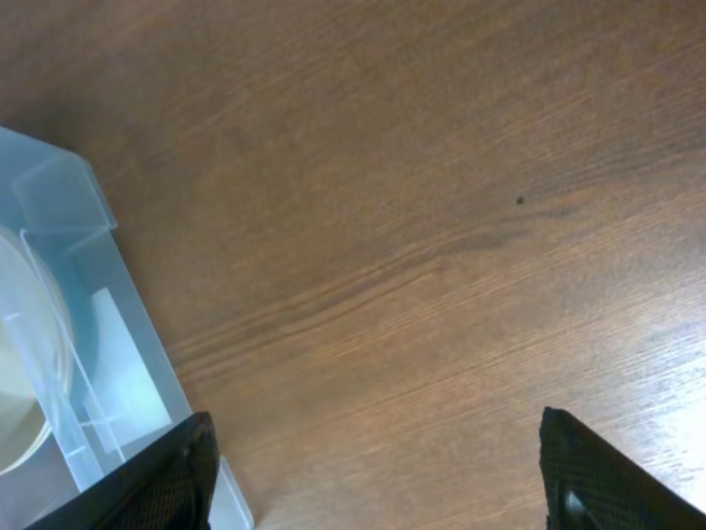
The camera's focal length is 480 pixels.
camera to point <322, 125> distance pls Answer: It's about 352 mm away.
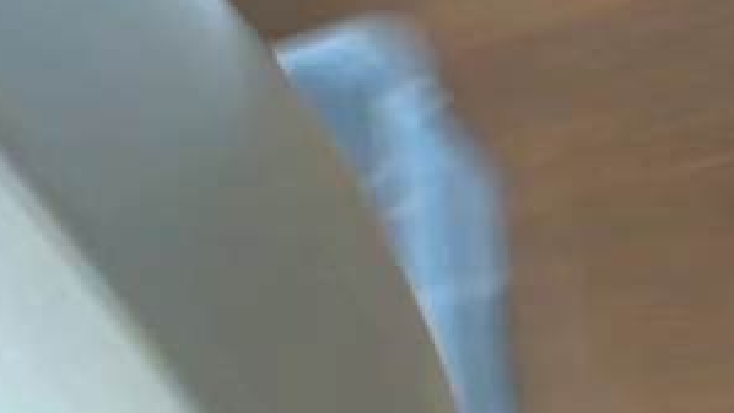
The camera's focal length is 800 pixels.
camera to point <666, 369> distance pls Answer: It's about 356 mm away.
